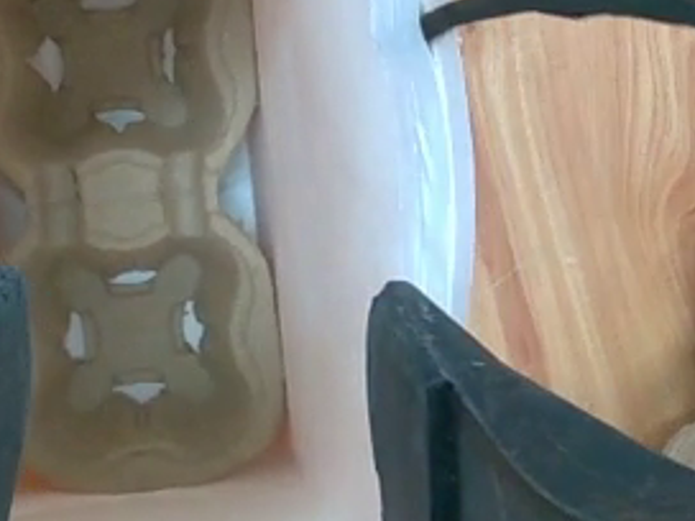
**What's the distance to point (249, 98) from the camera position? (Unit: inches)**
roughly 17.4 in

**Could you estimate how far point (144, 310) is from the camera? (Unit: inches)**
roughly 17.5 in

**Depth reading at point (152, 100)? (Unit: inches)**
roughly 17.3 in

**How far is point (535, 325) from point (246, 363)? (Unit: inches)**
roughly 5.1 in

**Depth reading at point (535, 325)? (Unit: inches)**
roughly 19.1 in

